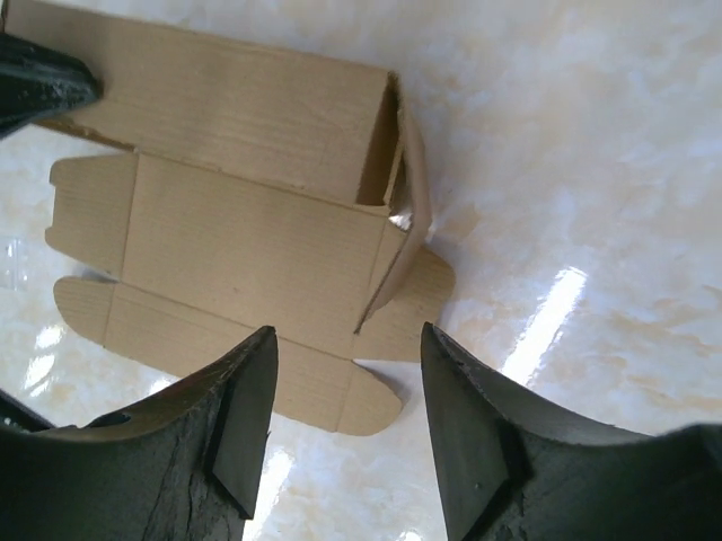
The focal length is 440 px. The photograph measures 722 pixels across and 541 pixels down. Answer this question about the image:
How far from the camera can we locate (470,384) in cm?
9.4

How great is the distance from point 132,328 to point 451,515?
0.897ft

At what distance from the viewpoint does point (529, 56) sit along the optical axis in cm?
22.6

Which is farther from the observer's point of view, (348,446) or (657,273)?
(348,446)

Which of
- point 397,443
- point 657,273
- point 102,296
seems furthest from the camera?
point 102,296

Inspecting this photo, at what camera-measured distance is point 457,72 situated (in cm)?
23.6

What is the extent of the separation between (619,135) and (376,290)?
15.1 cm

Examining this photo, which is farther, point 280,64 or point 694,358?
point 694,358

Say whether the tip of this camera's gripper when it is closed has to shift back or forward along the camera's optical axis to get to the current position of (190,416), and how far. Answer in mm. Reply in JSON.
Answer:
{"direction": "back", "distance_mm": 74}

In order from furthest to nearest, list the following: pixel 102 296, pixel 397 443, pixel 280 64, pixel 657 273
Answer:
pixel 102 296
pixel 397 443
pixel 657 273
pixel 280 64

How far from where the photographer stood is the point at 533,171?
23.4cm

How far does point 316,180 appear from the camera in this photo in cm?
16.5

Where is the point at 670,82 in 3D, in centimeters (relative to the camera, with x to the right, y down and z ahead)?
(15.1, -9.4, 21.3)

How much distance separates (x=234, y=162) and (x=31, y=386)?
298 millimetres

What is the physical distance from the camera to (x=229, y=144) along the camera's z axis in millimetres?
171

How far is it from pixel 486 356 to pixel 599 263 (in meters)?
0.079

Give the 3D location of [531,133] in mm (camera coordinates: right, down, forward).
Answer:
(90, -74, 232)

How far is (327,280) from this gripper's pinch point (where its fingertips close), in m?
0.121

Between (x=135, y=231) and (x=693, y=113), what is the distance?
0.328 m

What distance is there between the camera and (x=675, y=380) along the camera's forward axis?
0.232 metres

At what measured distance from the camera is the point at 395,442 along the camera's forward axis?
27.5 centimetres

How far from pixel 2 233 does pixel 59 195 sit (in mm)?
63

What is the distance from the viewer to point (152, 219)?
0.292 metres

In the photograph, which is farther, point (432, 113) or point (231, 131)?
point (432, 113)

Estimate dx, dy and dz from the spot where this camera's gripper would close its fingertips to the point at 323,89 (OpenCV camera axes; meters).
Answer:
(-0.010, -0.089, 0.016)

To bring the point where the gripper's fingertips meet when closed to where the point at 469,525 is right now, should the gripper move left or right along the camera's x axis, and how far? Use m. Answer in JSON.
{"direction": "right", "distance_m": 0.025}

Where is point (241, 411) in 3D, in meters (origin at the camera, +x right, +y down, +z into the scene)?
(-0.026, 0.030, 0.097)
